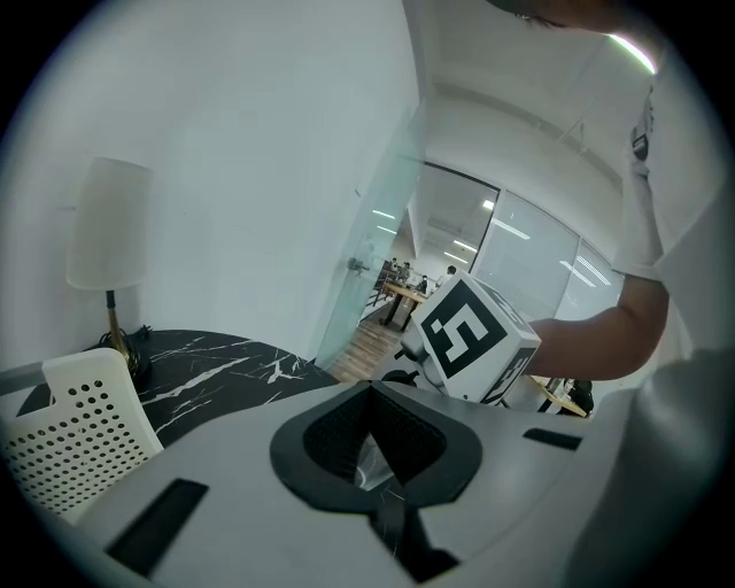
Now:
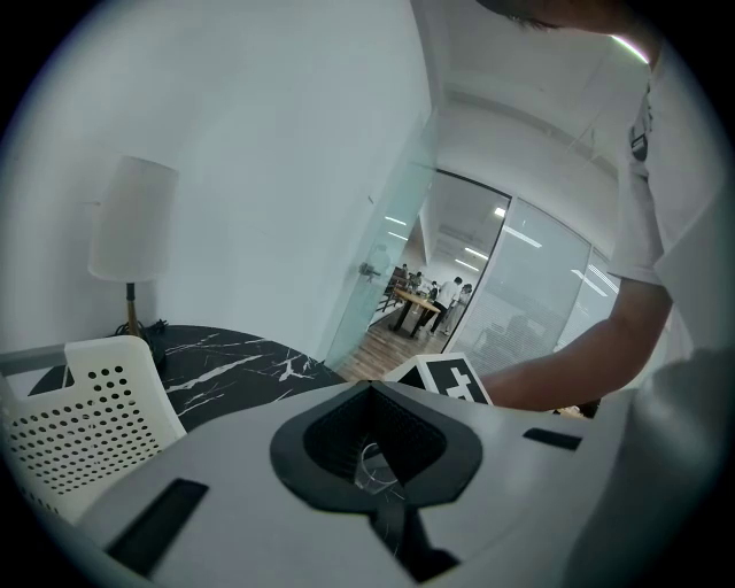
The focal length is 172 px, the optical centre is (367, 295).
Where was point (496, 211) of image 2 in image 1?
[485, 204]
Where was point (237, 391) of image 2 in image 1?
[224, 396]
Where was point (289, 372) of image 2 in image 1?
[278, 374]
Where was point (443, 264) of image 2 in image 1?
[433, 257]
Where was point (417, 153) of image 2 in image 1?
[405, 145]
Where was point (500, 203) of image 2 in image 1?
[488, 196]
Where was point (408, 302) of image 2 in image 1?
[398, 296]
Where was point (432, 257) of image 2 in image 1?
[421, 250]
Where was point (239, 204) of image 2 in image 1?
[219, 201]
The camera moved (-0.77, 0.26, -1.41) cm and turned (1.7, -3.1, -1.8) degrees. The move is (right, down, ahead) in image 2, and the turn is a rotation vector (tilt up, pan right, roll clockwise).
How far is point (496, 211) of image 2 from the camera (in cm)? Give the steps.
Match in image 1: (485, 204)
Lens distortion: too large to triangulate
Depth by eye ≈ 155.5 cm
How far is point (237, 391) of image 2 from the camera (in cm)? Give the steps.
Match in image 1: (224, 396)
Lens distortion: too large to triangulate
Depth by eye ≈ 29.1 cm
